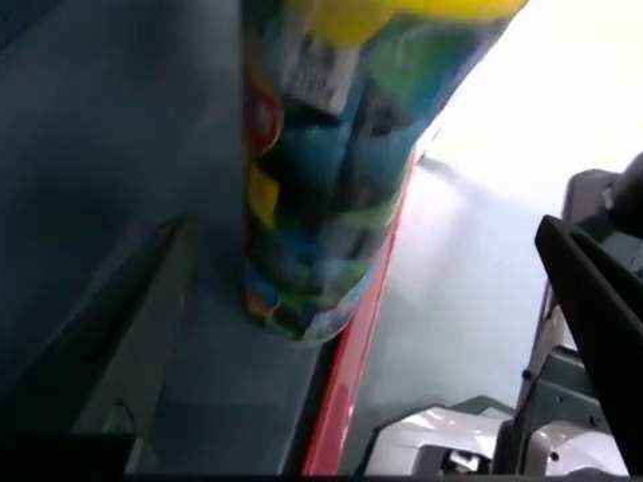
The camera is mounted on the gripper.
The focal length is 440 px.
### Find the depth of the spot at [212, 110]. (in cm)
~32.6 centimetres

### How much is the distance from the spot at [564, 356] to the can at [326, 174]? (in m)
~0.409 metres

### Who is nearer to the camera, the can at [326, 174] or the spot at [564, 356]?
the can at [326, 174]

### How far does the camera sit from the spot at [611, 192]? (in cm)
~49.9 centimetres

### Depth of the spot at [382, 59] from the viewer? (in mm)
~99 millimetres

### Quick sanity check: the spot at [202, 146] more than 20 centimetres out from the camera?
yep

